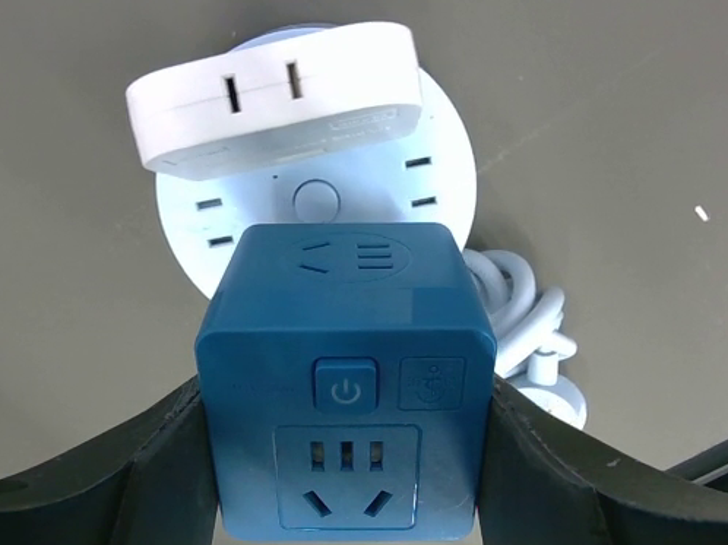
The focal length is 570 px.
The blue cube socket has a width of 5.8 cm.
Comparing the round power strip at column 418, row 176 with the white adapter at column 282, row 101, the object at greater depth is the round power strip.
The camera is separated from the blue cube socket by 10.8 cm.
